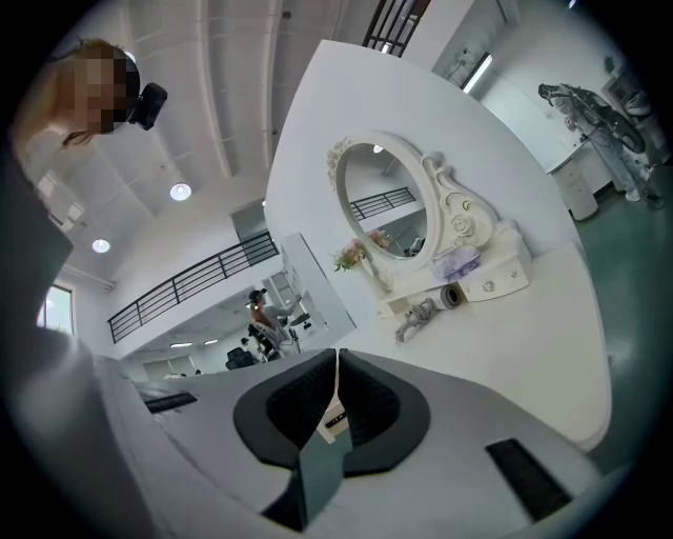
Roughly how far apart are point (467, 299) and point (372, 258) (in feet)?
1.67

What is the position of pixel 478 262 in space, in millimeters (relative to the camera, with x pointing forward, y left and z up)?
(289, -322, 14)

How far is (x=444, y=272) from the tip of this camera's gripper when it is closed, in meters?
0.33

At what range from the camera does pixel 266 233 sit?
4147 millimetres

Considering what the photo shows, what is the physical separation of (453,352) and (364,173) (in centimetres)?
74.7

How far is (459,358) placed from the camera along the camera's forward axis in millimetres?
222

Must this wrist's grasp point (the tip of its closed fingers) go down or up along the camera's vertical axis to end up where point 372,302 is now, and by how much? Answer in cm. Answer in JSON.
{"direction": "down", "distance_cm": 12.5}

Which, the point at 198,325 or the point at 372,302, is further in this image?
the point at 198,325

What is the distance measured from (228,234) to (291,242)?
343.0cm

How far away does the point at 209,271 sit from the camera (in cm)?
344.6

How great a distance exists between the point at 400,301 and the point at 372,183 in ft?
1.85

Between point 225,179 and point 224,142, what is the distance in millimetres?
1409

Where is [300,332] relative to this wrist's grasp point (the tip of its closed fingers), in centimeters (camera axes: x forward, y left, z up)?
(267.3, 66.4, -111.2)

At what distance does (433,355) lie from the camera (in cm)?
27.8

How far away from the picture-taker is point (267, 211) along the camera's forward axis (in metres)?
2.98

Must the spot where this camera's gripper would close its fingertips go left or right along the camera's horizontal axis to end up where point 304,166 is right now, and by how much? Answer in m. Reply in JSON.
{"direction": "left", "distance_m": 0.226}

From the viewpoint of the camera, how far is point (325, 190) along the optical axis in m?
0.93

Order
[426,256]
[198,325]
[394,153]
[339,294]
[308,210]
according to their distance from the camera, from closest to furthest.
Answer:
[394,153] → [426,256] → [308,210] → [339,294] → [198,325]

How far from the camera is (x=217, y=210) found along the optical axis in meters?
4.03

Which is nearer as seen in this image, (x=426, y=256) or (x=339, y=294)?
(x=426, y=256)

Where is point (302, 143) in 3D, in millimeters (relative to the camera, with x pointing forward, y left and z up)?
(905, 233, 851)

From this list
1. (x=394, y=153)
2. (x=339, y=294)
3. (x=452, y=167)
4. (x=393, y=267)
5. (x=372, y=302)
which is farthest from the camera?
(x=339, y=294)

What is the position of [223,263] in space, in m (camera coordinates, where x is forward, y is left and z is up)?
(3.614, 2.930, 0.137)

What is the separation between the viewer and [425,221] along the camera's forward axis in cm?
53.2

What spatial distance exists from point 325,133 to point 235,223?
455.4cm

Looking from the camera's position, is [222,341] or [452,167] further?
[222,341]

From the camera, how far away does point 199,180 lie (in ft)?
12.43
